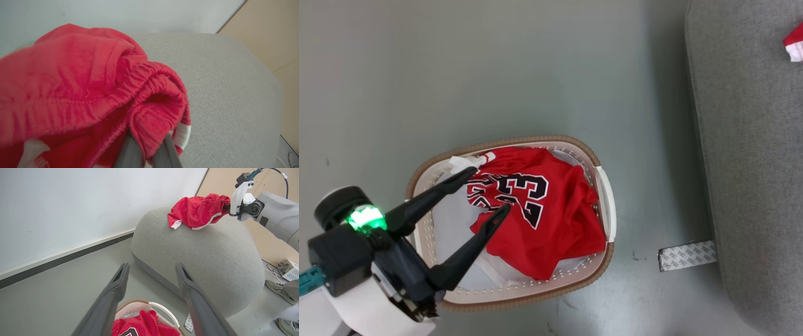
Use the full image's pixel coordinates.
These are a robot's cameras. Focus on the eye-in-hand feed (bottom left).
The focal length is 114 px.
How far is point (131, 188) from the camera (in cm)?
63.0
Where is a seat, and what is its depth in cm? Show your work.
Location: (198, 261)
Edges: (137, 225), (263, 282)
Apparent size = sqrt((263 - 137)^2 + (282 - 225)^2) = 138 px
Physical size: about 53.5 cm
Distance = focal length * physical size / apparent size = 114 * 53.5 / 138 = 44.2 cm
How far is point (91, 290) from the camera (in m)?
0.495
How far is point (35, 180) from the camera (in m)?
0.312
